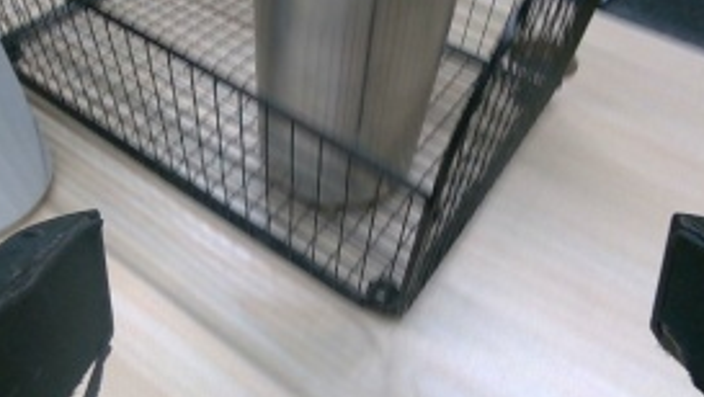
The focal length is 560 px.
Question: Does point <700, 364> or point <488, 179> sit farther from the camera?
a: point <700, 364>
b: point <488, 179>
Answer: b: point <488, 179>

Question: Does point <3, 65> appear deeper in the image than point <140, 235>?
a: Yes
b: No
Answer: b: No

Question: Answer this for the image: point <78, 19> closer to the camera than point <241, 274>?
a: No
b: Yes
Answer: a: No

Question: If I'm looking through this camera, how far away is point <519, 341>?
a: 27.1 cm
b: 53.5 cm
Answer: a: 27.1 cm

